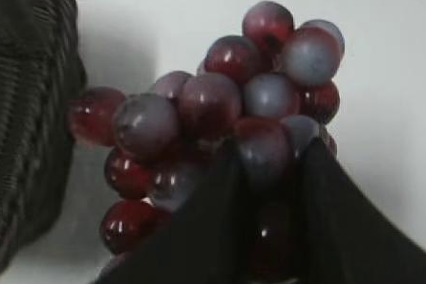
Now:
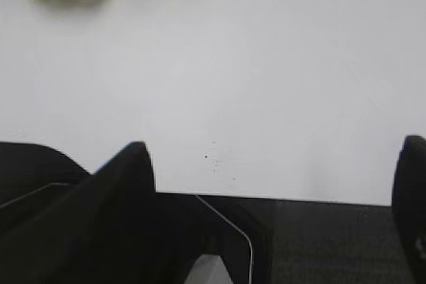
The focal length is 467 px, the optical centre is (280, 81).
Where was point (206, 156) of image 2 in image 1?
out of view
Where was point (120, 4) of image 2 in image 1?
out of view
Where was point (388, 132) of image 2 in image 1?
out of view
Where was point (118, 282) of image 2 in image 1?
on the gripper
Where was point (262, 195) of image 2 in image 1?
out of view
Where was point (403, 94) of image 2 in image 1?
out of view
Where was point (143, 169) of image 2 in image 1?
on the gripper
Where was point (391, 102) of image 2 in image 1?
out of view
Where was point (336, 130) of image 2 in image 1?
out of view
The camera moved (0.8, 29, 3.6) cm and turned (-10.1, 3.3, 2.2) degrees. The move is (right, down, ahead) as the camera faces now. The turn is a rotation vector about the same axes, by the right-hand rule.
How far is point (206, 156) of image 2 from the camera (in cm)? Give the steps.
In image 1: out of view, so can't triangulate
Depth by eye: about 28.5 cm
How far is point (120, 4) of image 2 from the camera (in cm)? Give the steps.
In image 1: out of view, so can't triangulate
Depth by eye: about 29.9 cm
